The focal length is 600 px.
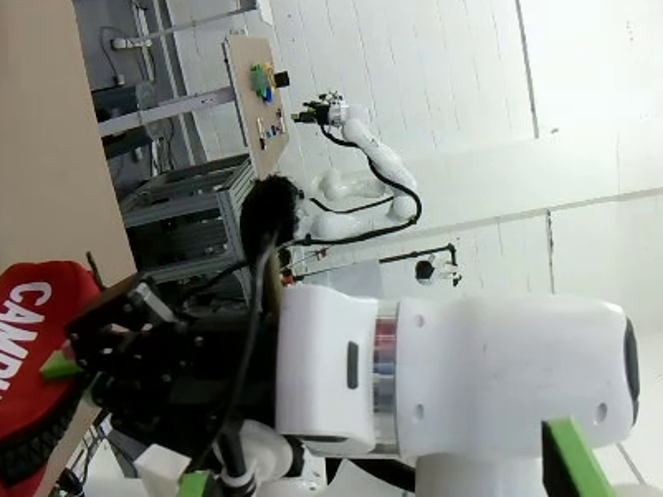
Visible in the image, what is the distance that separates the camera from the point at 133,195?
280.4 centimetres

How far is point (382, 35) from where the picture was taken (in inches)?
152.84

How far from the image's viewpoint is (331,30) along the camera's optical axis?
153.41 inches

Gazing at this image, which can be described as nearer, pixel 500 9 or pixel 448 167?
pixel 500 9

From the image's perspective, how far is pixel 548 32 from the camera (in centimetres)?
379.0

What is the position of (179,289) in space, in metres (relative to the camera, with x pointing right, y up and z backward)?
(-0.701, -0.185, -2.703)

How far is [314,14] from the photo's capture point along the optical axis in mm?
3859

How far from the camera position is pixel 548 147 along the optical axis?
4074mm

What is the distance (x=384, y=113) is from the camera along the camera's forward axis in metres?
4.069

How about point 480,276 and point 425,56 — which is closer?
point 425,56

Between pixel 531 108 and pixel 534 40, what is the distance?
0.482 m

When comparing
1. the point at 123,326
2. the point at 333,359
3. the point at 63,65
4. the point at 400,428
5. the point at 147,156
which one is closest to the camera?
the point at 333,359

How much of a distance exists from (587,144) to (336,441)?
4288 mm

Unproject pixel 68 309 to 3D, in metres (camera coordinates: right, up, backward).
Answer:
(-0.185, -0.041, -0.393)

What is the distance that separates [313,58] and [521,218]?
1871 mm

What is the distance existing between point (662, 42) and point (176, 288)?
364.5cm

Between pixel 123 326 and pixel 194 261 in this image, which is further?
pixel 194 261

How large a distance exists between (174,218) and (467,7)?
8.127ft

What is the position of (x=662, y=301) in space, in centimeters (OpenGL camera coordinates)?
(267.5, -40.2, -434.8)

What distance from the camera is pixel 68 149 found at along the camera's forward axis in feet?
2.642

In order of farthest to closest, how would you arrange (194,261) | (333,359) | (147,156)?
(147,156) > (194,261) > (333,359)

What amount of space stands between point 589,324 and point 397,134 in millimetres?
3950

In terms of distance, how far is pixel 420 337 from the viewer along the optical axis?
10.91 inches
